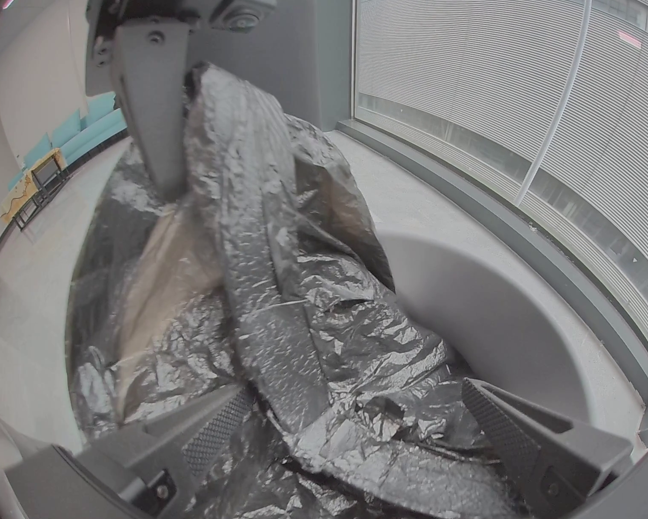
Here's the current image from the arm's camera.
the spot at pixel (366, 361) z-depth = 10.4 centimeters
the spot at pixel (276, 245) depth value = 7.4 centimeters
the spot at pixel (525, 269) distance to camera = 35.8 centimeters
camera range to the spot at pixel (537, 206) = 36.3 centimeters
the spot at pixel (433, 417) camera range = 7.8 centimeters
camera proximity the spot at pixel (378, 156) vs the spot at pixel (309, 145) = the spot at pixel (309, 145)
